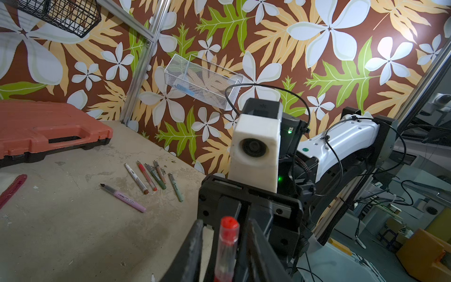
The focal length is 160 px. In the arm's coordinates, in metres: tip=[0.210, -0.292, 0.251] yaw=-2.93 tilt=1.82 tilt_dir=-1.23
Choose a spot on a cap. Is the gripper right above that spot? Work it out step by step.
Cap: at (228, 226)
Going straight down, the gripper lands at: (203, 270)
Error right in the picture: about -0.003 m
Error up in the picture: about -0.014 m, ignoring height (the point only appears above the landing spot because of the viewpoint)
Picture right, in the arm's axes = (cos(yaw), sin(yaw)) = (cos(-2.93), sin(-2.93)) = (-0.978, -0.210)
Picture up, in the arm's axes = (-sin(yaw), cos(yaw)) = (0.210, -0.978)
Move = error right * picture right + error up * picture up = -0.003 * (-0.978, -0.210) + (-0.014) * (0.210, -0.978) = (0.000, 0.014) m
Goal = tip + move = (0.210, -0.292) + (0.000, 0.014) = (0.210, -0.278) m
Distance to move = sqrt(0.000^2 + 0.014^2) = 0.014 m
Lined up (within 0.02 m)? 0.014 < 0.02, so yes
